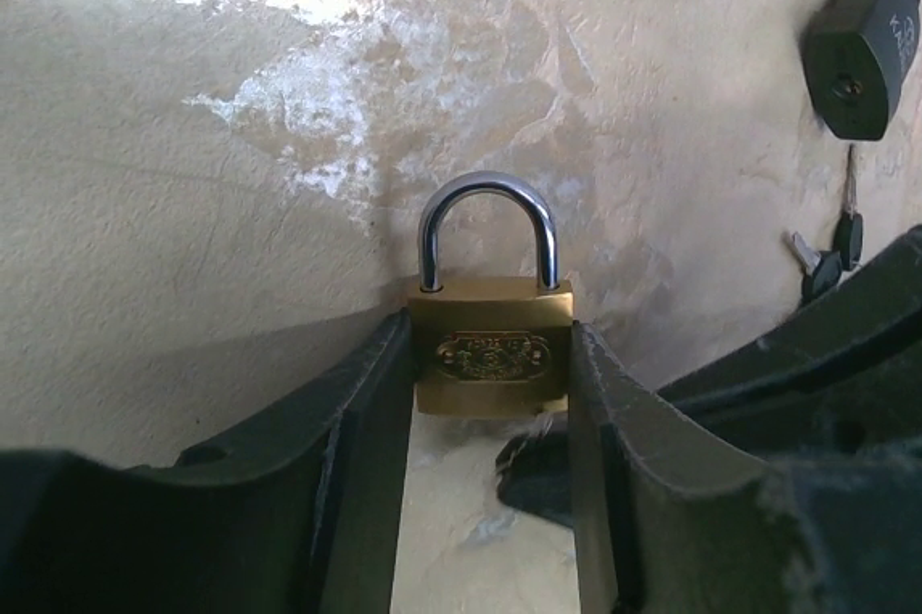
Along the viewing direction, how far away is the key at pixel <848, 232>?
In this image, the depth of the key at pixel <848, 232> is roughly 30.5 centimetres.
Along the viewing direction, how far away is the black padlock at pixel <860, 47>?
In this image, the depth of the black padlock at pixel <860, 47> is roughly 23.0 centimetres.
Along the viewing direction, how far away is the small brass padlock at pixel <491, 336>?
In this image, the depth of the small brass padlock at pixel <491, 336> is roughly 14.0 centimetres.
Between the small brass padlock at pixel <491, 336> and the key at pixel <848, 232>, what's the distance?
Between the small brass padlock at pixel <491, 336> and the key at pixel <848, 232>, the distance is 23.5 centimetres.
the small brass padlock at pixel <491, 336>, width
To fit around the small brass padlock at pixel <491, 336>, the fingers should spread 3.6 centimetres.
